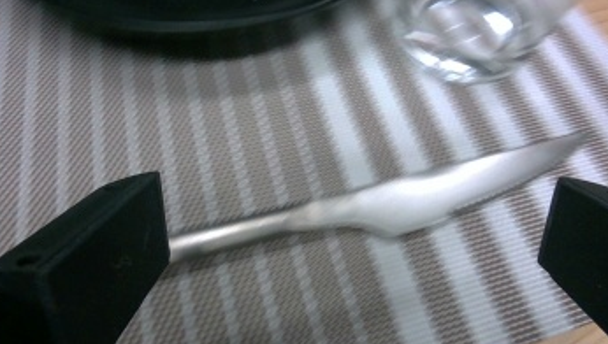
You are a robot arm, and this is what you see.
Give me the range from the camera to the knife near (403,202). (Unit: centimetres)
It's 13.7 centimetres away.
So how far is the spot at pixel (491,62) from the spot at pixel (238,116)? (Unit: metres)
About 0.119 metres.
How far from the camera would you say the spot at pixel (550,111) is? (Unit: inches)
It's about 6.4 inches away.
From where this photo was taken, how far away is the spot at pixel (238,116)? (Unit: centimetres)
That's 15.6 centimetres.
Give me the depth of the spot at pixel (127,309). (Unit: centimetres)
It's about 7.1 centimetres away.
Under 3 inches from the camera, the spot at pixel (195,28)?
Nope
